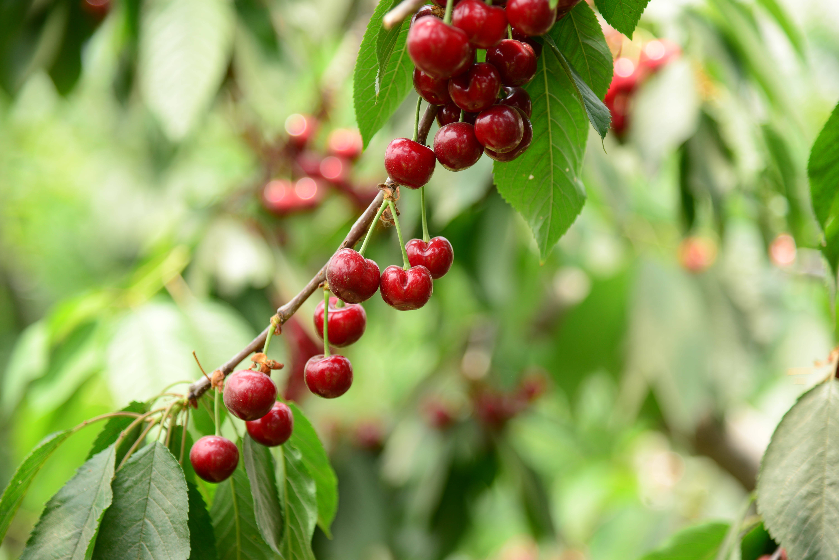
A grasp on the cherry tree branch at column 315, row 281 requires a jaw opening of about 0.2 inches.
A grasp on the green leaf at column 549, row 158 requires a jaw opening of about 1.5 inches.
A grasp on the cherry at column 440, row 49 requires a jaw opening of about 1.0 inches.
At full length, the cherry stem at column 325, row 322 measures close to 1.2 inches.
